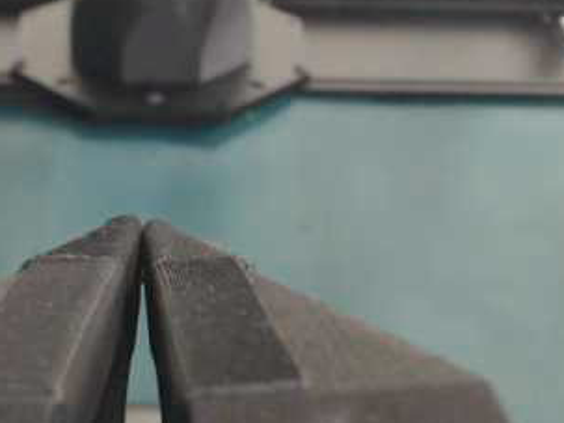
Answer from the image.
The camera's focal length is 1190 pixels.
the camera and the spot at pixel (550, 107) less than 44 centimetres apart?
No
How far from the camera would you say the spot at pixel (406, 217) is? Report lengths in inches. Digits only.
27.4
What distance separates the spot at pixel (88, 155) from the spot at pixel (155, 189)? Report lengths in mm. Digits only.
57
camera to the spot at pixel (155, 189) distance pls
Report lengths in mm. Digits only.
703
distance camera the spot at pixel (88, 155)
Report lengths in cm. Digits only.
73.1
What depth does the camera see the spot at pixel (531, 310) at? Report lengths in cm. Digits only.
62.6
